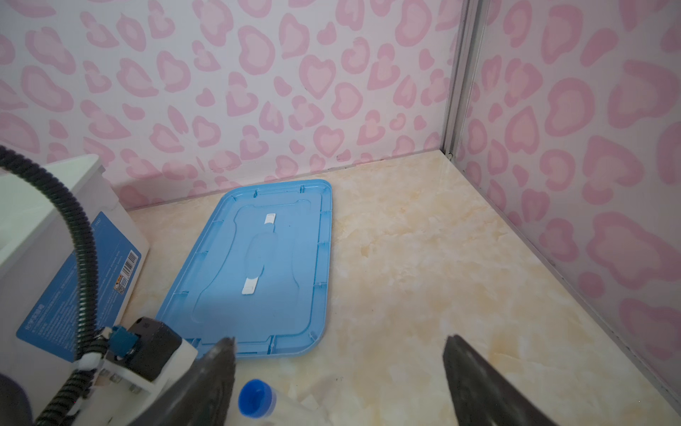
Question: how far away is point x=409, y=146 from point x=180, y=140
a) 0.533 m b) 1.167 m
Answer: a

Question: How far back from the lens is point x=516, y=178?
a) 0.823 m b) 1.561 m c) 0.434 m d) 2.960 m
Answer: c

Question: depth from camera for point x=279, y=247
a) 0.413 m b) 0.226 m c) 0.754 m
Answer: a

Question: Depth reading at point x=324, y=306?
a) 0.150 m b) 0.328 m c) 0.717 m
Answer: b

